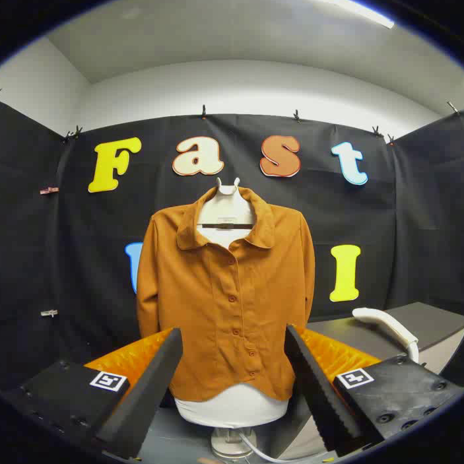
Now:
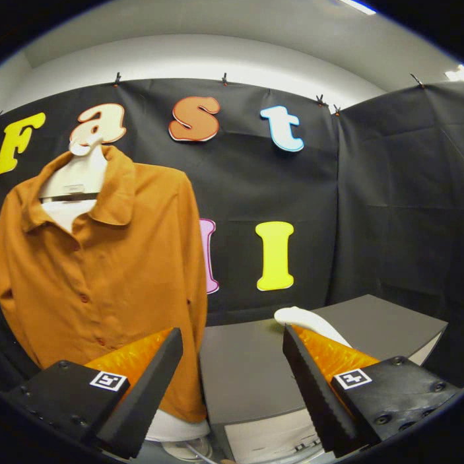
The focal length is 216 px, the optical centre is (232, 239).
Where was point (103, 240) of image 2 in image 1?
[251, 258]
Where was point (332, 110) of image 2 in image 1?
[387, 140]
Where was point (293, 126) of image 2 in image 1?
[358, 161]
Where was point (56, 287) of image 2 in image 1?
[208, 290]
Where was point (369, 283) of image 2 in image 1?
[420, 296]
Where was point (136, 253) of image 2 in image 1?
[276, 266]
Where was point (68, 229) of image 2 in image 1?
[228, 249]
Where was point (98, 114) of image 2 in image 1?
[195, 146]
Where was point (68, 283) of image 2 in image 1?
[220, 288]
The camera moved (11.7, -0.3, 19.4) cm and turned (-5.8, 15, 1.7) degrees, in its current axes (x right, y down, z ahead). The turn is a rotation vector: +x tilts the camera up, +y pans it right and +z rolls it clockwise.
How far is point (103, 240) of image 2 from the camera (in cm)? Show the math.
In image 1: (251, 258)
Lens distortion: too large to triangulate
Depth by eye ≈ 29.0 cm
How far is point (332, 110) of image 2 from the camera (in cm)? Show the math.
In image 1: (387, 140)
Lens distortion: too large to triangulate
Depth by eye ≈ 100.1 cm
